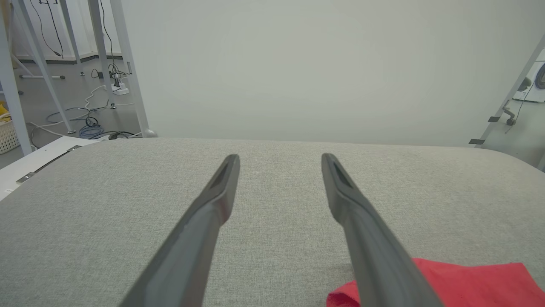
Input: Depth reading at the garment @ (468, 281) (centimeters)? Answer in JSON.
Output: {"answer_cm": 19.3}
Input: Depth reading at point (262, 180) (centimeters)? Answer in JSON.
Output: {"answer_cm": 32.6}
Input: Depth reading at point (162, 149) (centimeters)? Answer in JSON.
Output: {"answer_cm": 39.8}
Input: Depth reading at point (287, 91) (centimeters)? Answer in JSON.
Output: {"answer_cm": 63.3}
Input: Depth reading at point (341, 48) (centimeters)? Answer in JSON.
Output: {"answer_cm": 57.0}
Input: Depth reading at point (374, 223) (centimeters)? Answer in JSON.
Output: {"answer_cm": 6.8}
